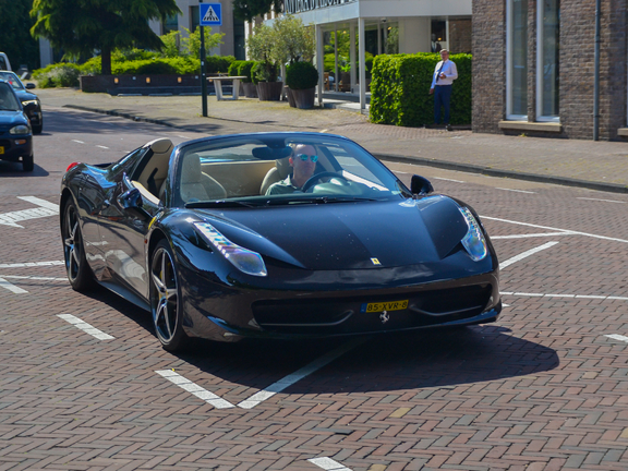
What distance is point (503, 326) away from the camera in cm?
623

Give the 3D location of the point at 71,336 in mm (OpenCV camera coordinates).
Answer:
(-1581, 657, 6259)

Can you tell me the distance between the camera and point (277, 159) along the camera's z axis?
6.36m

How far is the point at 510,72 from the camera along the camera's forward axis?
2282cm

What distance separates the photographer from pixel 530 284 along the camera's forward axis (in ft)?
24.9

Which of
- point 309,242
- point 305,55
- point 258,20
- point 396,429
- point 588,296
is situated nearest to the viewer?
point 396,429

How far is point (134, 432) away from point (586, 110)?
696 inches

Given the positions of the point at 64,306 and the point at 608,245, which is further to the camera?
the point at 608,245

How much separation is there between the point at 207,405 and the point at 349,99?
3182cm

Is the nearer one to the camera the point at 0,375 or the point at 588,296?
the point at 0,375

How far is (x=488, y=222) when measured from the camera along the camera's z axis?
427 inches

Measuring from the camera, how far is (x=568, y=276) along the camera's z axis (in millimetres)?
7859

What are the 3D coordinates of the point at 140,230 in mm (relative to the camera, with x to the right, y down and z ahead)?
(-1124, -32, 6206)

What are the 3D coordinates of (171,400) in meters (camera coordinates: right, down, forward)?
(-0.72, 0.83, 4.85)

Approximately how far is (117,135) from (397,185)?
20231 millimetres

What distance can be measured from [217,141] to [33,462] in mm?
2952

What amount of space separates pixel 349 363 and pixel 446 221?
1.02m

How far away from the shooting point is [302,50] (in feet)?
116

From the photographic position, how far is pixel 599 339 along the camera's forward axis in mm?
5826

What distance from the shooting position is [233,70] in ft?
152

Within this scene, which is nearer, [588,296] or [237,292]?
[237,292]

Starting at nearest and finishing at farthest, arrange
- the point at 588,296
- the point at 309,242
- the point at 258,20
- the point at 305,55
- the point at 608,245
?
the point at 309,242 → the point at 588,296 → the point at 608,245 → the point at 305,55 → the point at 258,20

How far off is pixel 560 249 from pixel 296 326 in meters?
4.71
